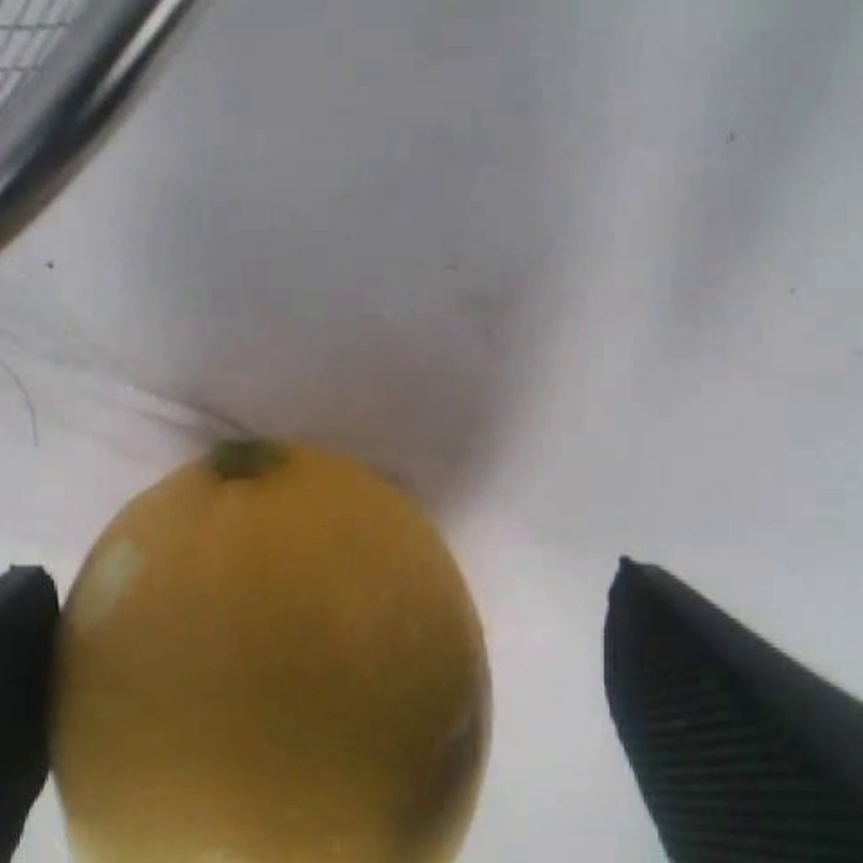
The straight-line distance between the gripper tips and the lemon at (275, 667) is 26 millimeters.
